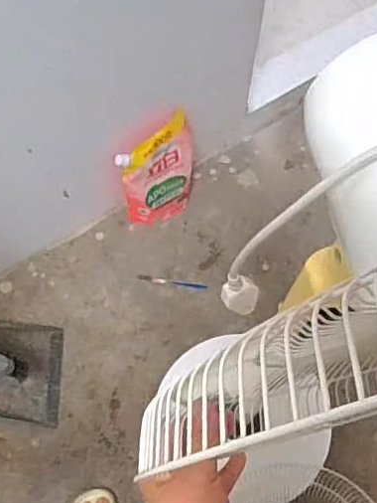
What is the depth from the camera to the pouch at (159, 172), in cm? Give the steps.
Opposite edges: (175, 109), (174, 215)
Physical span across the line of sight ≈ 25.1 cm
Span in the image = sqrt((175 - 174)^2 + (215 - 109)^2) = 106 px
Focal length ≈ 560 px
Distance from the camera = focal length * physical span / span in the image = 560 * 25.1 / 106 = 132.6 cm
